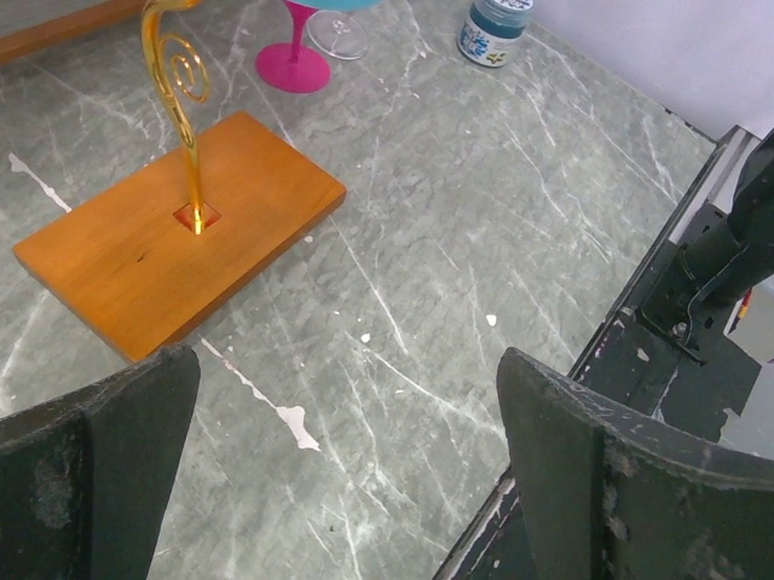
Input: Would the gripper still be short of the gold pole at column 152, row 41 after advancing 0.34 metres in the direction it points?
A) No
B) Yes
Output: A
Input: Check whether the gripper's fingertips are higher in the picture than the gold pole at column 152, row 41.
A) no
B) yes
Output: A
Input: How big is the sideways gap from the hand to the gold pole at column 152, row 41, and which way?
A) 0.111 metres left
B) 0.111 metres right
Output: A
